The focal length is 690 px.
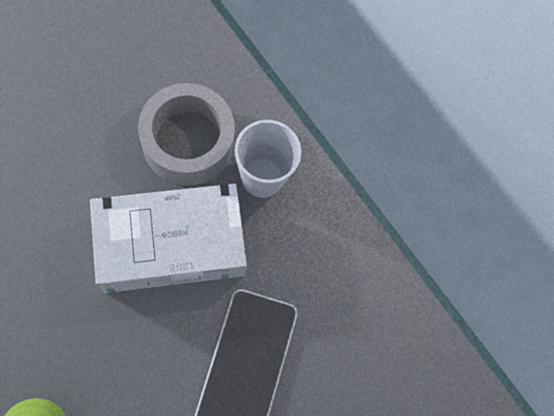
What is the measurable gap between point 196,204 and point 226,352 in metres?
0.162

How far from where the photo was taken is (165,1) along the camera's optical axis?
0.859 meters

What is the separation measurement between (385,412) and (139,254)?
31.4 cm

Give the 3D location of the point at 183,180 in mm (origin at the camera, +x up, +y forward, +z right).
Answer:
(31, 781, -105)

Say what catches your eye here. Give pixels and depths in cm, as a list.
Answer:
- box (167, 237): 71.9 cm
- cup (267, 156): 80.3 cm

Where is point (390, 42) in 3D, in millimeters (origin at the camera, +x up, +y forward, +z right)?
(253, 1055, 174)

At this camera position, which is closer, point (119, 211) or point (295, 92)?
point (119, 211)

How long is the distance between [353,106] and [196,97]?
0.584 meters

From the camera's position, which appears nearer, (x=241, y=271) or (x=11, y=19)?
(x=241, y=271)

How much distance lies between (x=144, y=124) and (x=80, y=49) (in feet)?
0.491

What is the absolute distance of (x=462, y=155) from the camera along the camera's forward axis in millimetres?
1067

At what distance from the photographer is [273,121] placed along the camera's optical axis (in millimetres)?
731

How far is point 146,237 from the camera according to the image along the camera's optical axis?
71.8 centimetres

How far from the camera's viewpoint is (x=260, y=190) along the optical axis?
757 mm

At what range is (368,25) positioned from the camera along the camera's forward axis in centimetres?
108.5

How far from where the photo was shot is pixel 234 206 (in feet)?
2.409

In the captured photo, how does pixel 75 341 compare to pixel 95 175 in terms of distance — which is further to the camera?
pixel 95 175

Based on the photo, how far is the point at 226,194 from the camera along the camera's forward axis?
29.03 inches
